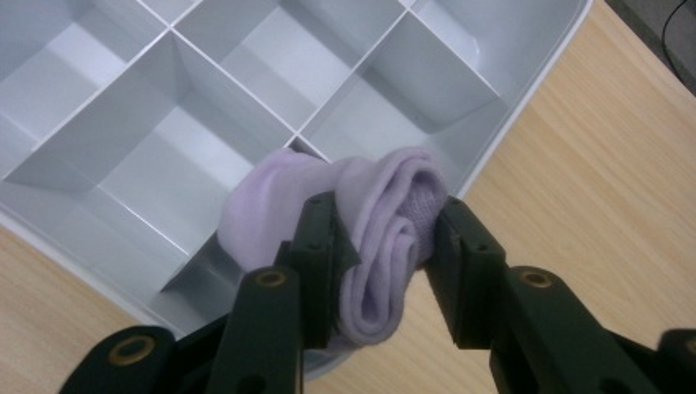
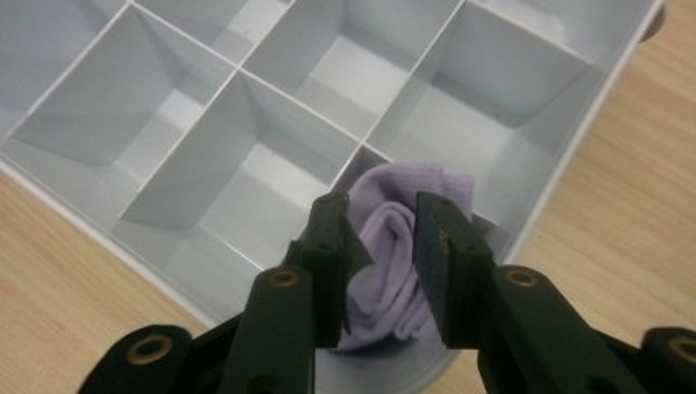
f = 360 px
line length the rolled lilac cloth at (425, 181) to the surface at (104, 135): 172mm
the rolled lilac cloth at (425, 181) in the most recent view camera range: 97mm
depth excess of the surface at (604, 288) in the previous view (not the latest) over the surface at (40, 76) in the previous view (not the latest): 75mm
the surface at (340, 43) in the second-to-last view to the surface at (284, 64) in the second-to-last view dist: 35mm
